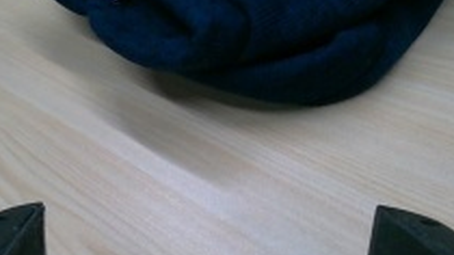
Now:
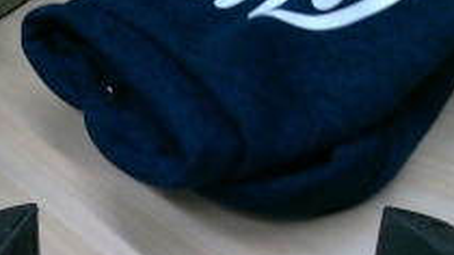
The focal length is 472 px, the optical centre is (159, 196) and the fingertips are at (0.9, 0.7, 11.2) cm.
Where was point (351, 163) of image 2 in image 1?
[353, 43]
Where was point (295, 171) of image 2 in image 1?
[298, 53]
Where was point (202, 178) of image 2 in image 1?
[210, 53]
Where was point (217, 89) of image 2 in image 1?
out of view
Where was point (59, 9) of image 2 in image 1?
out of view
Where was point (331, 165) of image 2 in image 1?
[334, 45]
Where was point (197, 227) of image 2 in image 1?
[201, 121]
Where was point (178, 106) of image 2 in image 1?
out of view
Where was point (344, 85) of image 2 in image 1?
out of view
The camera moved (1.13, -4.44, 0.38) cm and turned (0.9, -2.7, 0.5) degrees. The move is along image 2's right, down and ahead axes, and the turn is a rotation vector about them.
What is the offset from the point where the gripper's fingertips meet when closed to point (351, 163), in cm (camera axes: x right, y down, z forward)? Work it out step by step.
In image 1: (353, 43)
Lens distortion: small
Without the rotation = (353, 43) rotated by (-0.9, 2.7, -0.5) degrees = (377, 46)
Disparity in y = 46 − 163 = -117 px
Pixels from centre = 46 − 196 = -150 px
Depth = (focal length × move down − pixels from centre × move ahead) ÷ disparity = (472 × (-4.44) − (-150) × 0.38) ÷ (-117) = (-2095.68 − (-57)) ÷ (-117) = -2038.68 ÷ (-117) = 17.4 cm
Right of the camera = (x − centre x) × depth ÷ focal length = (351 − 159) × 17.4 ÷ 472 = 7.1 cm
Down from the camera = (y − centre y) × depth ÷ focal length = (163 − 196) × 17.4 ÷ 472 = -1.2 cm
From the fingertips = (right, down, depth) − fingertips = (7.1, -1.2, 17.4) − (0.9, 0.7, 11.2) = (6.2, -1.9, 6.2) cm
Between the fingers? no
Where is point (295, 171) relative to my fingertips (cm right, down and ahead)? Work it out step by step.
In image 1: (298, 53)
Lens distortion: small
Without the rotation = (298, 53) rotated by (-0.9, 2.7, -0.5) degrees = (321, 58)
Disparity in y = 58 − 171 = -113 px
Pixels from centre = 58 − 196 = -138 px
Depth = (focal length × move down − pixels from centre × move ahead) ÷ disparity = (472 × (-4.44) − (-138) × 0.38) ÷ (-113) = (-2095.68 − (-52.44)) ÷ (-113) = -2043.24 ÷ (-113) = 18.1 cm
Right of the camera = (x − centre x) × depth ÷ focal length = (295 − 159) × 18.1 ÷ 472 = 5.2 cm
Down from the camera = (y − centre y) × depth ÷ focal length = (171 − 196) × 18.1 ÷ 472 = -1.0 cm
From the fingertips = (right, down, depth) − fingertips = (5.2, -1.0, 18.1) − (0.9, 0.7, 11.2) = (4.3, -1.7, 6.9) cm
Between the fingers? no
